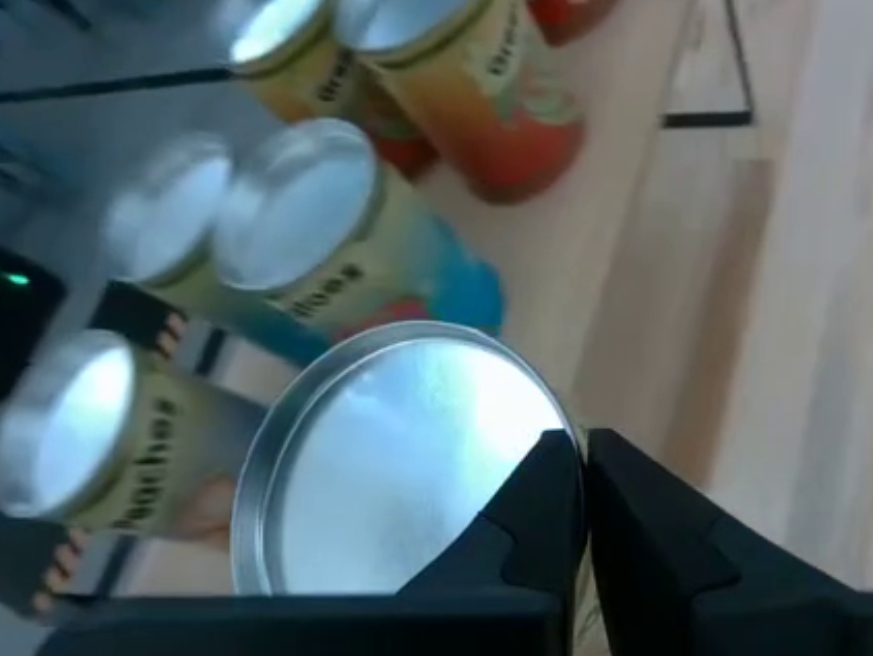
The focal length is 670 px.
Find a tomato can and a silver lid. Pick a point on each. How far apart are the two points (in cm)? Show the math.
Tomato can: pixel (307, 77), depth ≈ 28.7 cm
Silver lid: pixel (300, 185), depth ≈ 22.9 cm
Offset in the image plane ≈ 6.2 cm
Depth offset = 28.7 − 22.9 = 5.8 cm
Total distance = √(offset in the image plane² + depth offset²) = √(6.2² + 5.8²) = 8.5 cm
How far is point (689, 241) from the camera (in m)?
0.437
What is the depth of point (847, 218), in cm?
39.8
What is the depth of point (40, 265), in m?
2.352
